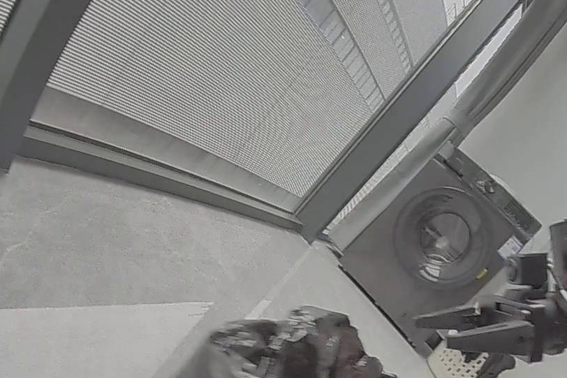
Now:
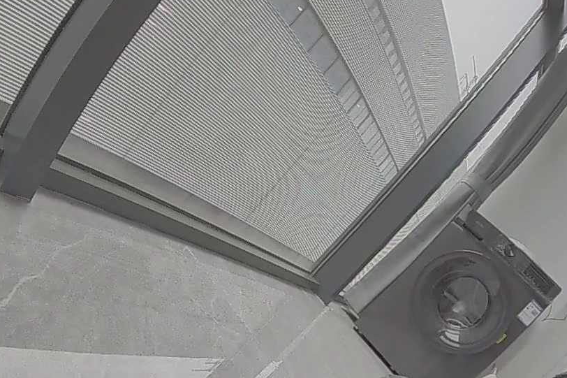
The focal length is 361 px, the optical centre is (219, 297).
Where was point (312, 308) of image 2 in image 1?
[296, 248]
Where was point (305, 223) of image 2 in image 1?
[290, 162]
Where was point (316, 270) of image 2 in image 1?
[299, 209]
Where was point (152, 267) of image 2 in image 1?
[131, 222]
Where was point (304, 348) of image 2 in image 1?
[285, 288]
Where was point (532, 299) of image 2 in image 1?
[512, 235]
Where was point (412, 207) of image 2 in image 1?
[392, 144]
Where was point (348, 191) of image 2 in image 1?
[326, 131]
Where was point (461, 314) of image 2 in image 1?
[444, 250]
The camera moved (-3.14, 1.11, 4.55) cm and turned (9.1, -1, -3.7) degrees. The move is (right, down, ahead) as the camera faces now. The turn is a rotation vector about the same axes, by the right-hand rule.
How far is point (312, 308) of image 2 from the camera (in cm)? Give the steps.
Match in image 1: (296, 248)
Lens distortion: small
Without the rotation = (296, 248) rotated by (-9.1, 1, 3.7) degrees = (303, 311)
Disparity in x = 303 - 312 = -9 px, too small to triangulate
Depth by eye: about 149.4 cm
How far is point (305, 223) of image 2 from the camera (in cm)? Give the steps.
Match in image 1: (290, 162)
Lens distortion: too large to triangulate
Depth by eye: about 145.6 cm
